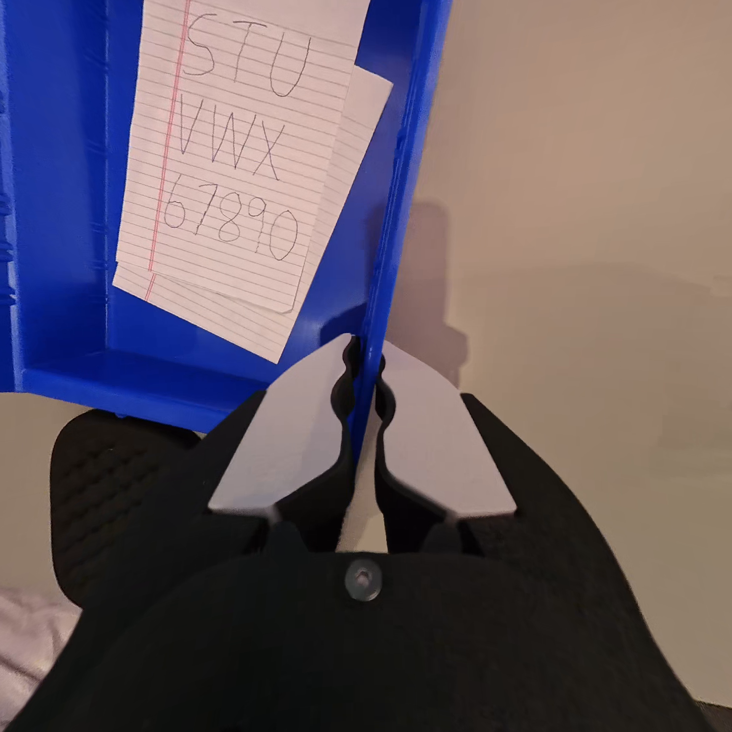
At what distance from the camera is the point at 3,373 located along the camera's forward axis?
17.0 cm

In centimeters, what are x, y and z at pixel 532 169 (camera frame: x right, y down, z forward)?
(9.6, -11.3, 17.7)

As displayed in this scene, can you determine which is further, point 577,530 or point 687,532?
point 687,532

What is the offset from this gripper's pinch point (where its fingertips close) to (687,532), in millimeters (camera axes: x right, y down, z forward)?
(222, 125, 69)

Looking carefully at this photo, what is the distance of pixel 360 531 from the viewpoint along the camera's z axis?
0.237m

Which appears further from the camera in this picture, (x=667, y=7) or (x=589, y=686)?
(x=667, y=7)

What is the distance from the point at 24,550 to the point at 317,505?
0.383 m

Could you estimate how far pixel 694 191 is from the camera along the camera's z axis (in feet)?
0.563

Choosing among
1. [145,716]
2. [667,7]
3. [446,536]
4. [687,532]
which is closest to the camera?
[145,716]

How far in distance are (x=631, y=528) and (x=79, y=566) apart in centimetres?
41.8

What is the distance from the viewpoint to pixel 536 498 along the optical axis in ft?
0.214

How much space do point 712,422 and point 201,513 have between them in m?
0.288

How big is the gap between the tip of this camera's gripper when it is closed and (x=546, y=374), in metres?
0.132

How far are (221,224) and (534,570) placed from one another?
0.227 meters

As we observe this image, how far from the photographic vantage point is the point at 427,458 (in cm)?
7.4

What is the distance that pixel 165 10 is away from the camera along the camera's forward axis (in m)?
0.176

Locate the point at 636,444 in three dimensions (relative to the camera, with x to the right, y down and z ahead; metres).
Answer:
(0.178, 0.052, 0.202)

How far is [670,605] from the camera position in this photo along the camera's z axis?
8.82 inches

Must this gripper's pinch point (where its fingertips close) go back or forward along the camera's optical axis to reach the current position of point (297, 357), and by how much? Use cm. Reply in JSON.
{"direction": "forward", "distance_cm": 6.6}

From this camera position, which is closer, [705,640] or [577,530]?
[577,530]

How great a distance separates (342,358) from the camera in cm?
11.0

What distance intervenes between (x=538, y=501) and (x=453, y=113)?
20.6 cm

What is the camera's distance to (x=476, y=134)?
0.579ft

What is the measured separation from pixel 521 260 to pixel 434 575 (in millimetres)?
189

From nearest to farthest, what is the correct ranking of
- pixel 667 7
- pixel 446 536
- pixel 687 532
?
pixel 446 536, pixel 667 7, pixel 687 532

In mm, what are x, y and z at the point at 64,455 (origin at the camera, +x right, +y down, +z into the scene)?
(-222, 66, 226)

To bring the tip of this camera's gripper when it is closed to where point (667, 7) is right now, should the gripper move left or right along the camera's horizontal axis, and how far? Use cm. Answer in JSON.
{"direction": "right", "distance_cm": 15.5}
